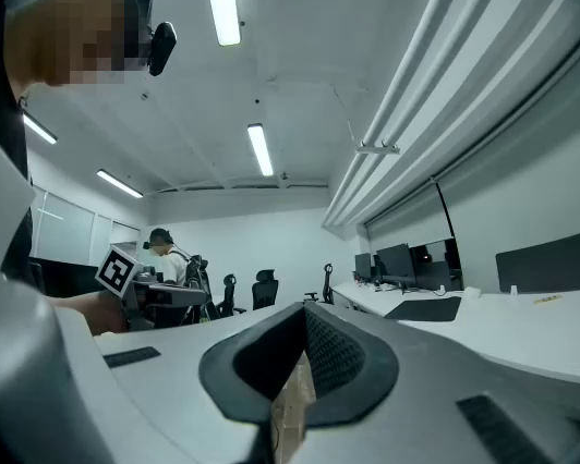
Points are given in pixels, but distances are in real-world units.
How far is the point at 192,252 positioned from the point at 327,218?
3.29 metres

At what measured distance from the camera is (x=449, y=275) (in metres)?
0.92

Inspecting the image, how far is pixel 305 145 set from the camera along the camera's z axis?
9.425ft

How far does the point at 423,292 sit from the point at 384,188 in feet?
4.48

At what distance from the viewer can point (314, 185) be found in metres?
4.28

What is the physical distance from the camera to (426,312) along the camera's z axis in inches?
30.25

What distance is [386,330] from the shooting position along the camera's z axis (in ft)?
0.21

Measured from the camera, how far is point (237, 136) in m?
2.67

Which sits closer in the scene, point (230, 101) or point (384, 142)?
point (384, 142)

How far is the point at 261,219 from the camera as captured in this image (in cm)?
399.1

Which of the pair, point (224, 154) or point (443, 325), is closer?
point (443, 325)

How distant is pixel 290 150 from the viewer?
119.31 inches

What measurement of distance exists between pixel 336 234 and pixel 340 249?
38.2 cm

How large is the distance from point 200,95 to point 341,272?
4172 mm

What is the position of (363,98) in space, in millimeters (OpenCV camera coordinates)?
(986, -1841, 1723)

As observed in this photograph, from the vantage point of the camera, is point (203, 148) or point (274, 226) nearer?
point (203, 148)

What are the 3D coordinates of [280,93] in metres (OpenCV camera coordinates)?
(-0.164, -1.911, 1.841)
